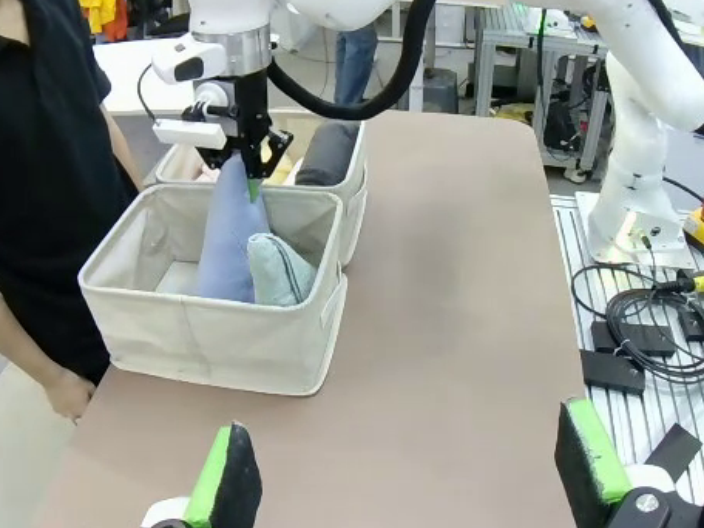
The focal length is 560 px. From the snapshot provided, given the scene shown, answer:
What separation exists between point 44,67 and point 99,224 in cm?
26.1

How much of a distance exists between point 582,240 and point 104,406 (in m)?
0.94

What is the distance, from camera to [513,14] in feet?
7.81

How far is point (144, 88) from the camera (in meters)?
1.40

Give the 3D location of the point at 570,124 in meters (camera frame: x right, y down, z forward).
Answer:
(1.129, -0.722, 2.688)

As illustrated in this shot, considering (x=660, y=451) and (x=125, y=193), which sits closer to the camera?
(x=660, y=451)

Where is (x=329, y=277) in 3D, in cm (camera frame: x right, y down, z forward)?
(-2.6, 1.5, 64.0)

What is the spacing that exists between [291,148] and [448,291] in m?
0.36

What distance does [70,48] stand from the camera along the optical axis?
67.9 centimetres

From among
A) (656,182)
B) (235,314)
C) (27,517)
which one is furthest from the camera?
(27,517)

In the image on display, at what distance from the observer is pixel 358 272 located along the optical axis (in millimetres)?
799

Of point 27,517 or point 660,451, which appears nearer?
point 660,451

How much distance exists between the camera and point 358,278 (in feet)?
2.59

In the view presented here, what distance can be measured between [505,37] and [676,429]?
1.92 m

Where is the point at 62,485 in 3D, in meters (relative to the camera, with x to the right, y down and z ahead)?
(-0.323, 0.247, 0.535)

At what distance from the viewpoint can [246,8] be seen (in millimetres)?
508

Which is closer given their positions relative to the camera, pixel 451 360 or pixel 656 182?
pixel 451 360

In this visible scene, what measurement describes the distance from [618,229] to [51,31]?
103.6 cm

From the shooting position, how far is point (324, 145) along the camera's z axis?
80.2 centimetres

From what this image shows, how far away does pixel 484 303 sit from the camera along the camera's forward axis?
746mm

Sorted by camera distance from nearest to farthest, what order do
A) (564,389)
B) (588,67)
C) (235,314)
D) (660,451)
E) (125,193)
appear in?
(235,314) → (564,389) → (660,451) → (125,193) → (588,67)

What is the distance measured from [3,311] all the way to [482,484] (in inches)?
27.27

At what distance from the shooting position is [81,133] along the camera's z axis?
0.74 m
